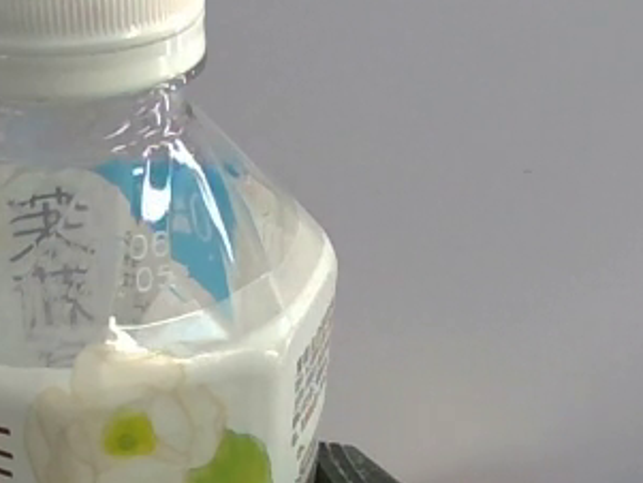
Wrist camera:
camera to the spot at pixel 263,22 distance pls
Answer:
51.3 cm
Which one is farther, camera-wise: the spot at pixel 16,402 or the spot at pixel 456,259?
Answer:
the spot at pixel 456,259
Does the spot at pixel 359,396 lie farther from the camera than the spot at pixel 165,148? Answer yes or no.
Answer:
yes
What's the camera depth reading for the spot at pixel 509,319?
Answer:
78.2 cm
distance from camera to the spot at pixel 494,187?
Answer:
66.4 cm
